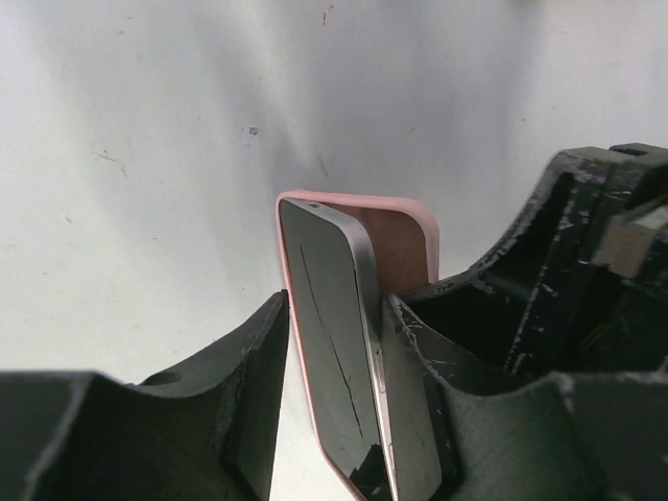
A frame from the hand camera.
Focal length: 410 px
(1) Where along the depth axis is the surface at (338,16), counting from the camera?
A: 260mm B: 172mm
Solution: B: 172mm
(2) Identify the one closer to the camera: the surface at (640,341) or the surface at (507,140).
A: the surface at (640,341) B: the surface at (507,140)
Solution: A: the surface at (640,341)
(3) What is the distance between the camera and the surface at (435,62)?
A: 303mm B: 179mm C: 867mm D: 512mm
Solution: B: 179mm
(4) Which is closer to the camera if you compare the surface at (283,330) and the surface at (502,105)?
A: the surface at (283,330) B: the surface at (502,105)
Solution: A: the surface at (283,330)
(5) How far back from the lens is the surface at (234,26)?
A: 94mm B: 173mm
Solution: B: 173mm
(6) Taking depth into account, what's the distance between the surface at (283,330) and the surface at (507,140)?
A: 217mm B: 88mm C: 138mm
Solution: C: 138mm
